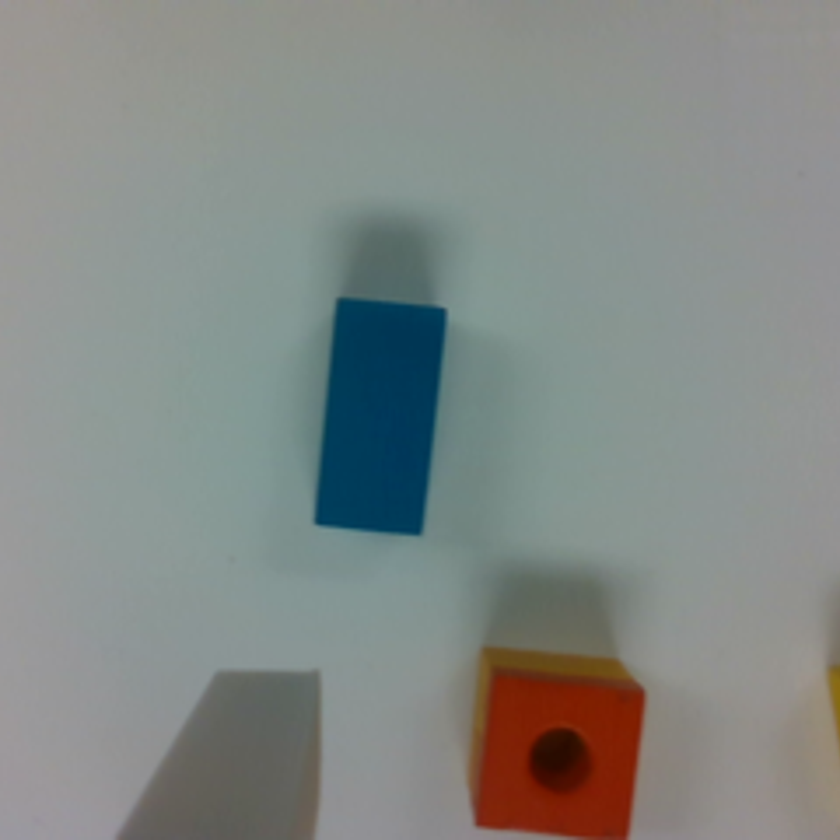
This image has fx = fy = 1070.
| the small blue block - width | 27mm |
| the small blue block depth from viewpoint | 280mm |
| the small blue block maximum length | 59mm |
